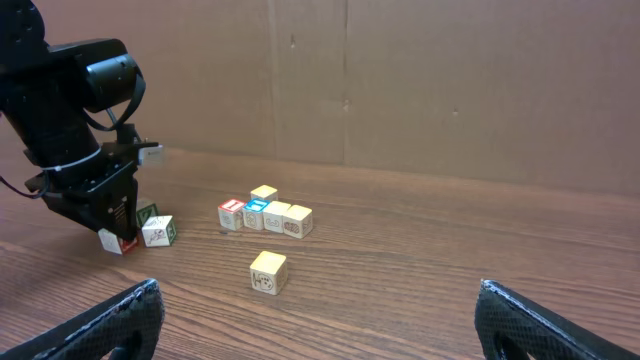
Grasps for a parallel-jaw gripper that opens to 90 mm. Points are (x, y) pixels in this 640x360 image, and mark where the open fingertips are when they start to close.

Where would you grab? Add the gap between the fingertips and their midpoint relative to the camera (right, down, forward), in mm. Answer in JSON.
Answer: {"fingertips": [[248, 268], [294, 289]], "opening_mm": 64, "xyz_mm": [-51, 109, 355]}

